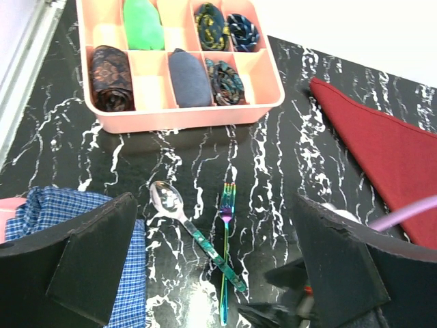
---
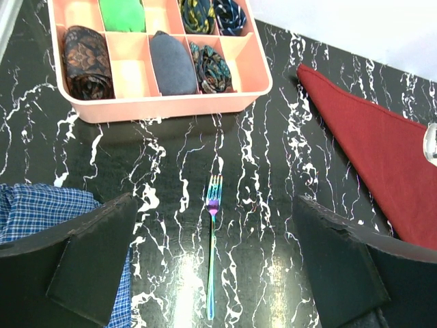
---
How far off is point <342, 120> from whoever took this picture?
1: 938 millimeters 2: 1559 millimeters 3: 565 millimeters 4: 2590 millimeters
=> 3
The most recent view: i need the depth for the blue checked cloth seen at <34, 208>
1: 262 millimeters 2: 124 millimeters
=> 1
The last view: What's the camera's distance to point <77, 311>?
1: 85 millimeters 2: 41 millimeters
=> 1
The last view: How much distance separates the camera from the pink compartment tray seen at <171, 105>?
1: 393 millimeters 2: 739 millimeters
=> 1
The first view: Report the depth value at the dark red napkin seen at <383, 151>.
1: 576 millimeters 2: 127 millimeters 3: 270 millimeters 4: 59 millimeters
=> 1
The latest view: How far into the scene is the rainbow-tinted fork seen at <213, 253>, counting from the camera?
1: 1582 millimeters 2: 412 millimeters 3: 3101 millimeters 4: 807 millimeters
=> 2
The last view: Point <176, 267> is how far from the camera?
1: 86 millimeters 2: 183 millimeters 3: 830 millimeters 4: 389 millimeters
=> 4
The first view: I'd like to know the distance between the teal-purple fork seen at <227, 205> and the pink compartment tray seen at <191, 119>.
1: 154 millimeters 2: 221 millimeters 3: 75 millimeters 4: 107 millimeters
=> 1
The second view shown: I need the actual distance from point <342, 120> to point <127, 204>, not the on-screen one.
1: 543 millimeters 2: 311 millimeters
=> 1
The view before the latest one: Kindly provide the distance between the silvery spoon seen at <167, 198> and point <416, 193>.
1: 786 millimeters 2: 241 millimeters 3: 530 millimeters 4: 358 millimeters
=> 3
